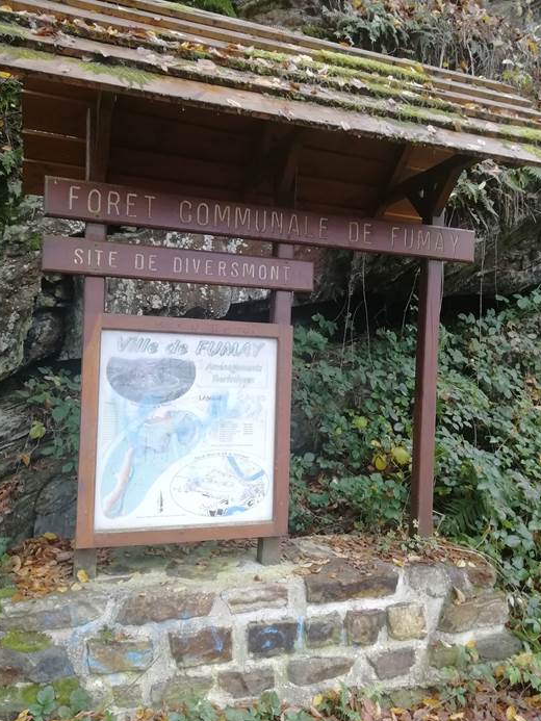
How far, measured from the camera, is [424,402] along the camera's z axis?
11.2ft

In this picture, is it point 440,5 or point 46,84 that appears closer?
point 46,84

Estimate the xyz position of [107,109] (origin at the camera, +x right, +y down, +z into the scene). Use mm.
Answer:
(-782, -1203, 2615)

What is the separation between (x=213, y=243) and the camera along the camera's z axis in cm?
516

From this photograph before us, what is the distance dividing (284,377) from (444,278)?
3.32 meters

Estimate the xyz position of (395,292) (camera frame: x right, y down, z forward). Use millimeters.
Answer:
(1390, -749, 6084)

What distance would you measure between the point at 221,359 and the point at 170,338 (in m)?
0.30

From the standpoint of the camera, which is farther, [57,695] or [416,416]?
[416,416]

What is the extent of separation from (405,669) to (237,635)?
1.00 metres

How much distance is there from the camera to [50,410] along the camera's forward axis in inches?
184

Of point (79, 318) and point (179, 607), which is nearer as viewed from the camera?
point (179, 607)

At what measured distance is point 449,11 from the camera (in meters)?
6.26

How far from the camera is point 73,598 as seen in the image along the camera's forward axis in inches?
100

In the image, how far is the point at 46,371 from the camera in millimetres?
4623

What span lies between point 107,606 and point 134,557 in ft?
1.46

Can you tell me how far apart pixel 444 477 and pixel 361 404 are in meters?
1.08

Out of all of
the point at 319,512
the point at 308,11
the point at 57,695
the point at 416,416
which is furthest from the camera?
the point at 308,11

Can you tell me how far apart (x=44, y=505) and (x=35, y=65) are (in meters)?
3.67

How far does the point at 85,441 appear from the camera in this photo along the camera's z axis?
2641mm

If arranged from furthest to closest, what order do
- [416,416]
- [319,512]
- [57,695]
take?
[319,512], [416,416], [57,695]

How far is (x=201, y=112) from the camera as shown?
3234mm

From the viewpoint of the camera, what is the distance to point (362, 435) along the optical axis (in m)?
4.85

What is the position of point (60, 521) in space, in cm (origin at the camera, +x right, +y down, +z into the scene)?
(-180, 139, 464)
